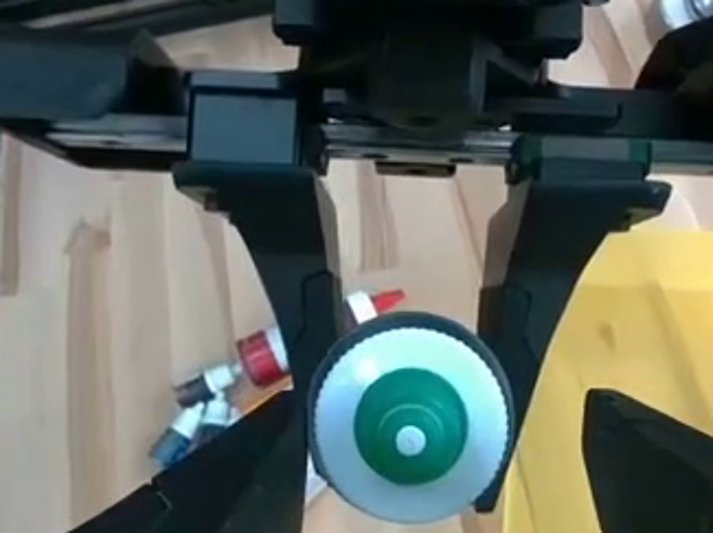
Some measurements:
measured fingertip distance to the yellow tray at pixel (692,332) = 16.9 inches.
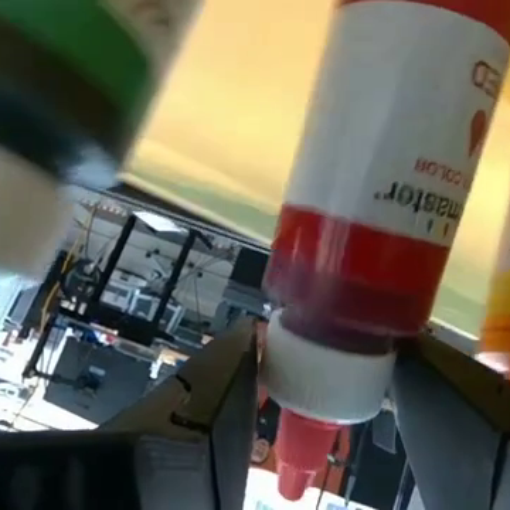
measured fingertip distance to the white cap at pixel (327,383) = 0.9 inches.
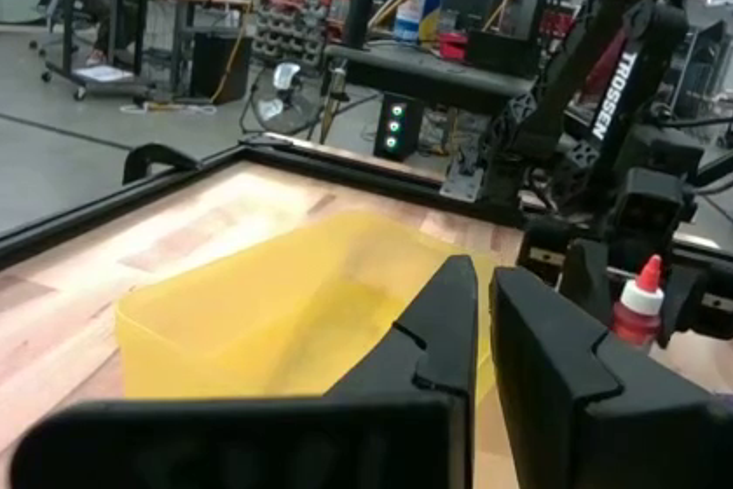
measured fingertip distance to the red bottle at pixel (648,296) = 11.1 inches.
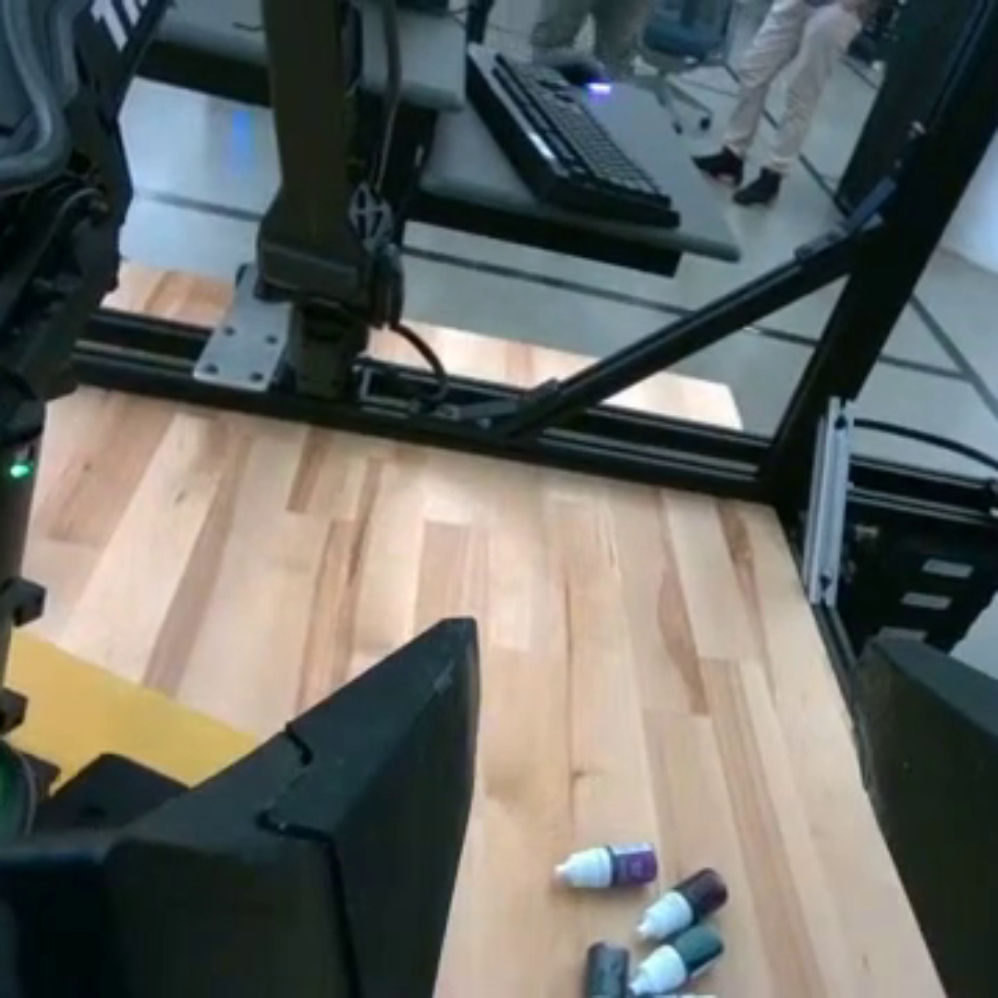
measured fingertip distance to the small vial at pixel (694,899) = 13.8 inches.
